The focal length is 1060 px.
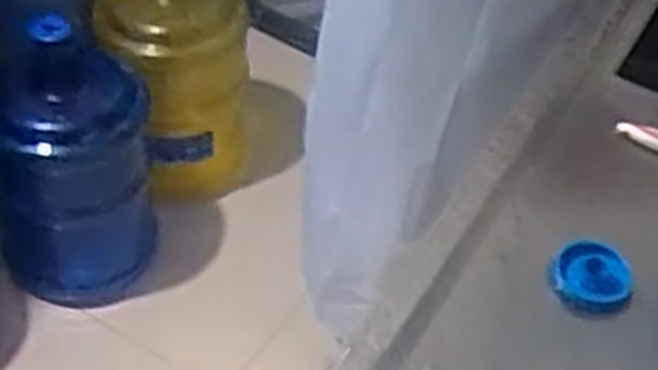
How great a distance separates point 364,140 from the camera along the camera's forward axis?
53.66 inches

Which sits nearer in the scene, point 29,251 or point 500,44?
point 500,44

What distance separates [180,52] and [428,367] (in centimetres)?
102.7

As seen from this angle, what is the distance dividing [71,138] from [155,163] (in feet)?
1.180

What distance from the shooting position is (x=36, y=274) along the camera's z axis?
1.693 meters

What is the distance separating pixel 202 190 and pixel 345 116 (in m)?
0.550

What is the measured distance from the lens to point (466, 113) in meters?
1.213

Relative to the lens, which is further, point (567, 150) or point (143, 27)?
point (143, 27)

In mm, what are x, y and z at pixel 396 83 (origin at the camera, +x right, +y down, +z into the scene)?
(81, -123, 1277)

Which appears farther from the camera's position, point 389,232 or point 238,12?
point 238,12

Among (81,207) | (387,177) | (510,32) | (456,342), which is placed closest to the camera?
(456,342)

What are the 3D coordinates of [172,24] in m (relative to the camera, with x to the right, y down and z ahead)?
(-0.238, -0.245, 1.616)

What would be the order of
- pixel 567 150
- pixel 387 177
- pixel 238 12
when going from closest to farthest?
pixel 567 150 → pixel 387 177 → pixel 238 12

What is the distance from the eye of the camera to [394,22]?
4.015ft

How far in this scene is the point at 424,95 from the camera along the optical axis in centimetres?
124.5

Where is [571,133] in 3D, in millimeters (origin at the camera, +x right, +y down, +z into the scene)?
(200, -42, 866)

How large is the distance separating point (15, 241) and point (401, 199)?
2.193 feet

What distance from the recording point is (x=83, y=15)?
1695 mm

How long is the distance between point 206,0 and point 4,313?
0.585 metres

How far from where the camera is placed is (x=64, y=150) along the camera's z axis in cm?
147.9

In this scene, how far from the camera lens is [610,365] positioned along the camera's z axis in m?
0.729

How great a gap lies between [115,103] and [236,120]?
0.234 meters

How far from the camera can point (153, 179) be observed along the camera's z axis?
1.888 metres
